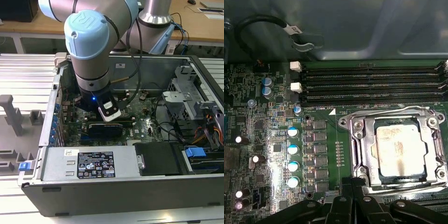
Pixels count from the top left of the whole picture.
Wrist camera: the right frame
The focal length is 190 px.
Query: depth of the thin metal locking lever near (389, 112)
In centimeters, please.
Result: About 18.1 cm from the camera.
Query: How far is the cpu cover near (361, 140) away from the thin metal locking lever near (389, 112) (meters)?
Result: About 0.039 m.
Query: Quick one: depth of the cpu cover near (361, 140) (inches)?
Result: Depth: 6.7 in.
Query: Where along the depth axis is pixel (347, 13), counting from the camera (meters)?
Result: I'd say 0.139 m.
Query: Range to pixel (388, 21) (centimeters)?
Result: About 14.6 cm from the camera.
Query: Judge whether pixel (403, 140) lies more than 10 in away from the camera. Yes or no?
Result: No
